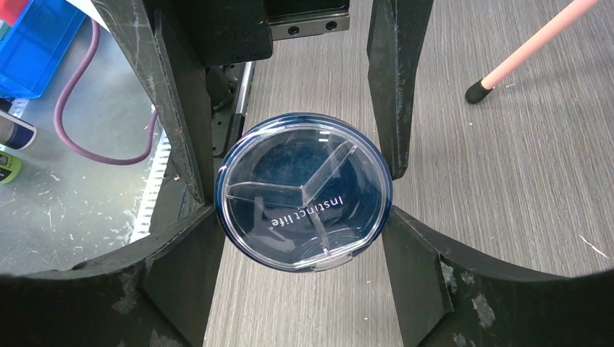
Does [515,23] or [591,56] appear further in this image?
[515,23]

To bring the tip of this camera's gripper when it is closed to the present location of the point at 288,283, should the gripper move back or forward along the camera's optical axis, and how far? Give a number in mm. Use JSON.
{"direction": "forward", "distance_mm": 186}

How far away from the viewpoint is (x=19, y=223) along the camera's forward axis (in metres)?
0.47

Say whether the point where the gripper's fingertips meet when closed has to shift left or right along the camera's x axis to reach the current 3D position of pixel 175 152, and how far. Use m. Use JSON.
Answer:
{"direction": "left", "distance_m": 0.049}

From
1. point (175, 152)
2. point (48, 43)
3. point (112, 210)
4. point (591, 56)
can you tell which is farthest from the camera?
point (48, 43)

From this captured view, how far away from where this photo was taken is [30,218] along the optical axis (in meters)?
0.47

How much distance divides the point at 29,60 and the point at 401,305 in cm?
75.0

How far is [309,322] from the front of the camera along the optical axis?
1.033 ft

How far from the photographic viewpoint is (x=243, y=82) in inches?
18.27

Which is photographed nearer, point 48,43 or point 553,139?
point 553,139

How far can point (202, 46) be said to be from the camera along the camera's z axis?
15.4cm

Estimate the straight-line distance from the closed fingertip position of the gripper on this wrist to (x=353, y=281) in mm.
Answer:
199

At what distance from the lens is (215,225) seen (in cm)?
13.1

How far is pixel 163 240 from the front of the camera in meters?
0.10

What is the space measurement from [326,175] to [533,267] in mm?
265

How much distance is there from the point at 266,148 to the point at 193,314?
0.07 meters

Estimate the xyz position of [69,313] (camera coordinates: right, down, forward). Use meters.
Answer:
(-0.042, 0.024, 0.054)

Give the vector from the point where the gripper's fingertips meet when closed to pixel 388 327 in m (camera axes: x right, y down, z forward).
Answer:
(0.078, 0.128, 0.145)

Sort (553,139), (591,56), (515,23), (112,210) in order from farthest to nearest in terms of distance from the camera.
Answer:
1. (112,210)
2. (515,23)
3. (591,56)
4. (553,139)

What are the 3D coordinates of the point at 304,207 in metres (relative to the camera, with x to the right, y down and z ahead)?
(-0.002, 0.014, 0.133)

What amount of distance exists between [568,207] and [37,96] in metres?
0.83

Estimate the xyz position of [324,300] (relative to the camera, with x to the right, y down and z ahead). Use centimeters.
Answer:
(1.6, 12.9, 31.9)

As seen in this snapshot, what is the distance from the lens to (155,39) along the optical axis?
0.11 m

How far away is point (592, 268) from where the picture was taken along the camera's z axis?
0.27 metres

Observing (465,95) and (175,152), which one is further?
(465,95)

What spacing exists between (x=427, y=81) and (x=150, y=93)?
1.161 feet

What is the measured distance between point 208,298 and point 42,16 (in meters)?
0.73
